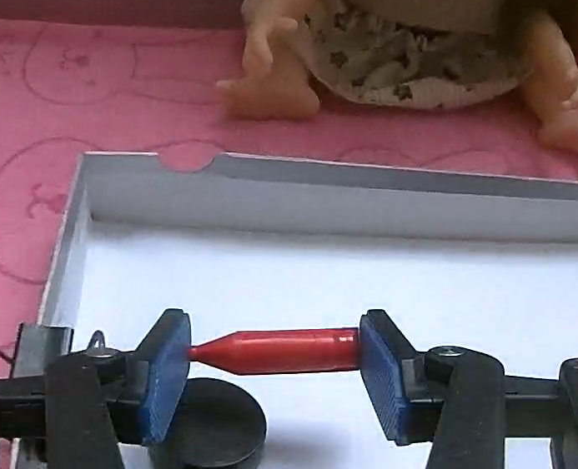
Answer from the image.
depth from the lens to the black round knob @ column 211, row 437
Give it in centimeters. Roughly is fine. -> ~17 cm.
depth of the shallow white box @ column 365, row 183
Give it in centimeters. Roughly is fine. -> ~23 cm.
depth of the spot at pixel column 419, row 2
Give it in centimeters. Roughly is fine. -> ~30 cm.
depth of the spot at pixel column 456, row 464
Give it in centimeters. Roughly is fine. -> ~7 cm.
